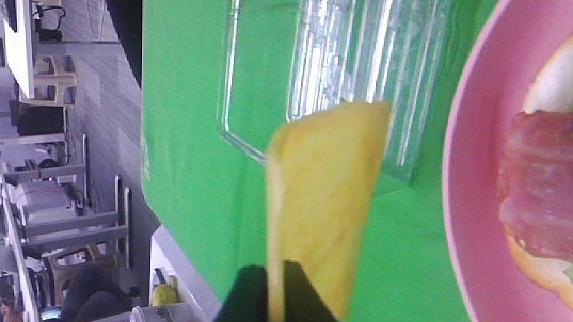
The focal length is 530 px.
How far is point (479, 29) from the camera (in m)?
0.233
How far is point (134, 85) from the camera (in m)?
2.974
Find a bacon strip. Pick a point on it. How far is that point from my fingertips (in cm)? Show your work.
Where the fingertips would meet: pixel (260, 302), depth ≈ 12.0 cm
Bacon strip: pixel (551, 164), depth ≈ 17.3 cm
Forward = object depth − fingertip depth = 17.3 − 12.0 = 5.3 cm
Right of the fingertips ≈ 9.3 cm
Down from the fingertips ≈ -3.1 cm
Distance = √(forward² + right² + down²) = √(5.3² + 9.3² + (-3.1)²) = 11.1 cm
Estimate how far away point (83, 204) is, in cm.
436.7
